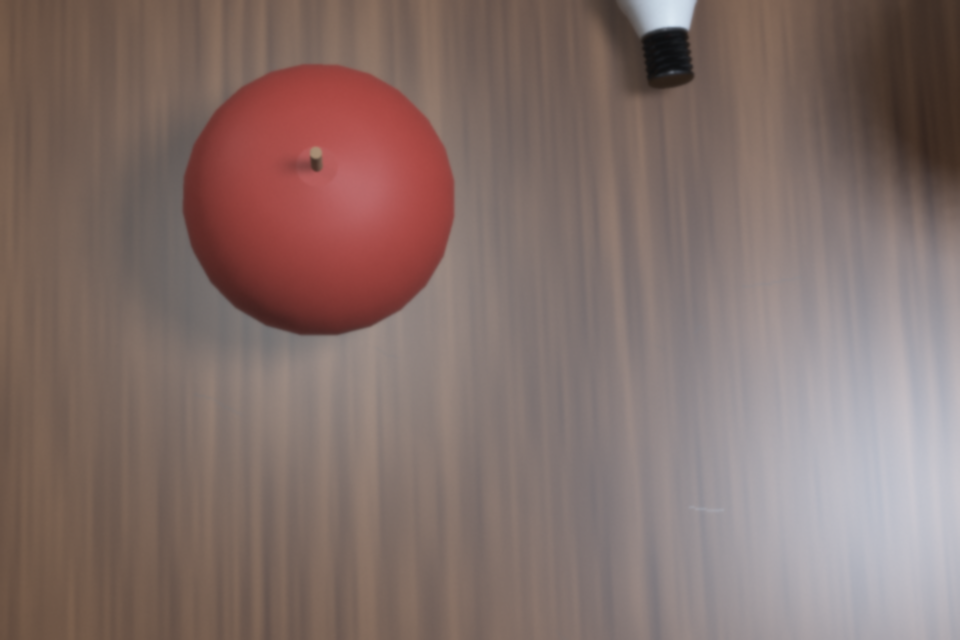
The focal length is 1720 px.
Input: what depth is the spot at [201, 186] at
Output: 37.2 centimeters.
Input: what depth is the spot at [252, 93] at
Output: 37.6 centimeters.
Input: what depth is the spot at [195, 127] at
Output: 42.2 centimeters.
Input: what depth is the spot at [452, 198] at
Output: 38.8 centimeters.
Input: what depth is the spot at [199, 124] at
Output: 42.3 centimeters.
Input: what depth is the spot at [229, 361] at
Output: 41.2 centimeters.
Input: Distance of the spot at [199, 124] relative to the spot at [252, 93]?
Output: They're about 5.1 centimeters apart.
